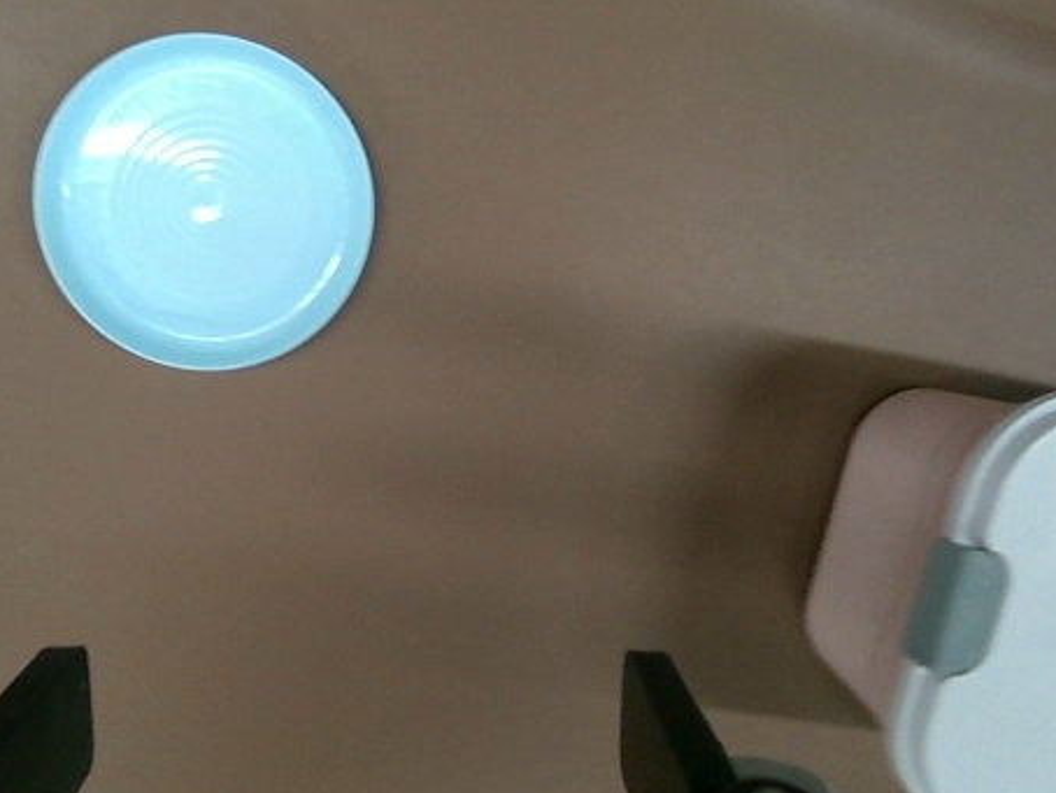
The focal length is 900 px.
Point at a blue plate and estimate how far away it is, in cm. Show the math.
Location: (205, 201)
Opposite edges: (33, 202), (375, 202)
Apparent span = 375 - 33 = 342 px
Physical span ~ 18.8 cm
Distance from the camera = focal length * physical span / apparent span = 900 * 18.8 / 342 = 49.5 cm
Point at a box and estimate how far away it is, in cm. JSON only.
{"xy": [1033, 608], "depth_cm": 44.4}
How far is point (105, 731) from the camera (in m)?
0.562
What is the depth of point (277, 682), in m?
0.570
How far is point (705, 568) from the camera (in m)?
0.590
